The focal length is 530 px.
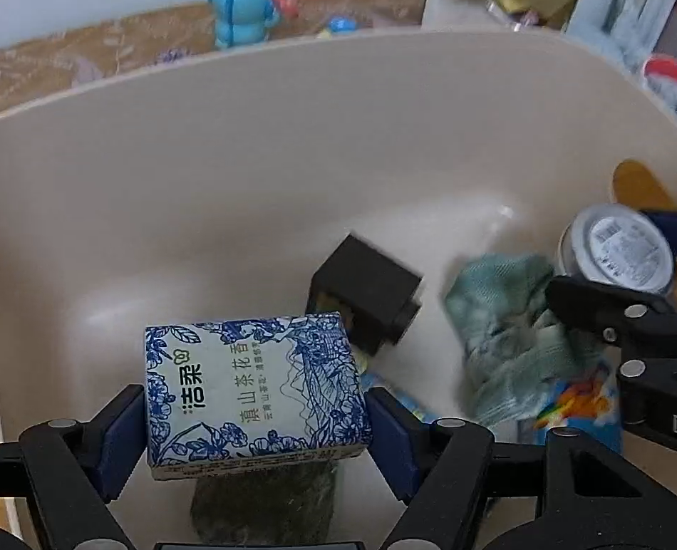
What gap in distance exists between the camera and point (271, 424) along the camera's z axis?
0.434ft

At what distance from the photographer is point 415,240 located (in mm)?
284

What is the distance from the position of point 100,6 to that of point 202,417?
1.326 ft

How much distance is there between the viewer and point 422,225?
288 millimetres

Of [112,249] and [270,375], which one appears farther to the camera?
[112,249]

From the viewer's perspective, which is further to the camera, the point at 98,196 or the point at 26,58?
the point at 26,58

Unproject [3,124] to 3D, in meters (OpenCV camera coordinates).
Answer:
(-0.106, -0.050, 0.142)

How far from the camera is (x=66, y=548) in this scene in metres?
0.057

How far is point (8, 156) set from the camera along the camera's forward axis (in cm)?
15.0

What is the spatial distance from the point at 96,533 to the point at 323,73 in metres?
0.175

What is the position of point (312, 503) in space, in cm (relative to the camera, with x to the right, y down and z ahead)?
(-0.7, 7.6, 16.5)

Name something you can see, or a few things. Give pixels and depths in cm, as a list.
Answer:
- black box [367, 295]: 22.3 cm
- green cloth [508, 345]: 20.6 cm
- blue-and-white tissue pack [255, 399]: 13.5 cm
- beige plastic bin [187, 88]: 17.1 cm
- tin [616, 248]: 18.2 cm

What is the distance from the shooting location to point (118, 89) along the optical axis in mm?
158

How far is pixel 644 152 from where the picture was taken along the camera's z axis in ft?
0.725

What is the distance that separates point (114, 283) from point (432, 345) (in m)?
0.152

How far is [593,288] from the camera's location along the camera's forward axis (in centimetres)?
16.3

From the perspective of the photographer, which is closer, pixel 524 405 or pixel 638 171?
pixel 524 405

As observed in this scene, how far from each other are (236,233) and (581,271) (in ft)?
0.496
